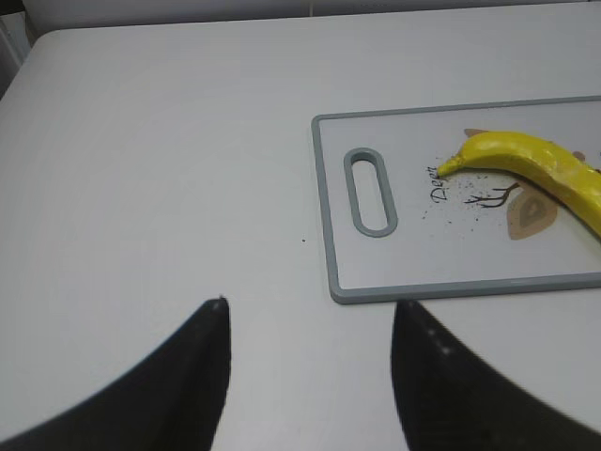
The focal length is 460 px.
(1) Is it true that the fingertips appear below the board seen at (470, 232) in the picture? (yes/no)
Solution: Yes.
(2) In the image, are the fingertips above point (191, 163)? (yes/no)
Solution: No.
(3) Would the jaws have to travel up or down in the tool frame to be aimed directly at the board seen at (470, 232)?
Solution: Down.
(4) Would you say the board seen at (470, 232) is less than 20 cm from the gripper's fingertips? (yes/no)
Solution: No.
